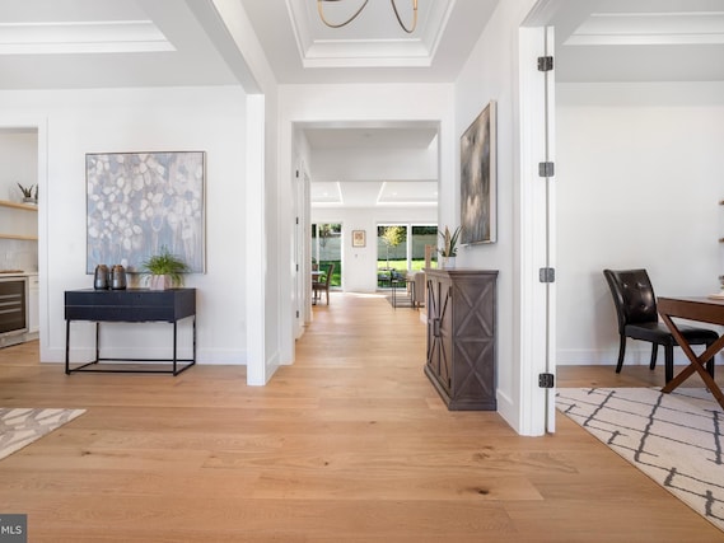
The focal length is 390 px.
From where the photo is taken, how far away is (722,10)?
3.00m

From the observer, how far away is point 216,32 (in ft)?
7.73

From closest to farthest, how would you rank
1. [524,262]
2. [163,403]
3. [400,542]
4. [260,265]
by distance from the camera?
[400,542] → [524,262] → [163,403] → [260,265]

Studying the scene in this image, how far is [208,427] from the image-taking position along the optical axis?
2302 mm

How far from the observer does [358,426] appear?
2349mm

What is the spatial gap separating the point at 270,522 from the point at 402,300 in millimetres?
8264

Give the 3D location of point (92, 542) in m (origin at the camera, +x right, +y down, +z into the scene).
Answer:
(-0.96, 0.96, 1.34)

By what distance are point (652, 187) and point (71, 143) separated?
5755mm

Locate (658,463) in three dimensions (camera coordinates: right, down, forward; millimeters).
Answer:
(1451, 943, 1961)

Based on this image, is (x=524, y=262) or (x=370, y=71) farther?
(x=370, y=71)

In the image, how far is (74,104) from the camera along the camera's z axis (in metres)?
3.75

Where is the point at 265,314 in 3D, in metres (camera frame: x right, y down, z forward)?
(-0.82, 0.36, 3.23)

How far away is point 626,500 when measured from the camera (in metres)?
1.67

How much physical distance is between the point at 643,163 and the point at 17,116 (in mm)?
6204

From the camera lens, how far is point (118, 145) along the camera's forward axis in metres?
3.77

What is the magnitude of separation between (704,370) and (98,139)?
541 cm

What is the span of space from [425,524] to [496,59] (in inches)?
107

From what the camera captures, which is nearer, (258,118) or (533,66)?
(533,66)

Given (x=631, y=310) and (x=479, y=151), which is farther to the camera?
(x=631, y=310)

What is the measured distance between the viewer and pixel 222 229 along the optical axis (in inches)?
149

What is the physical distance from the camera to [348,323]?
633cm

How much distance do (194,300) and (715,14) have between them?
4.88 m

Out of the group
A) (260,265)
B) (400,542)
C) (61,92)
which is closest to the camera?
(400,542)
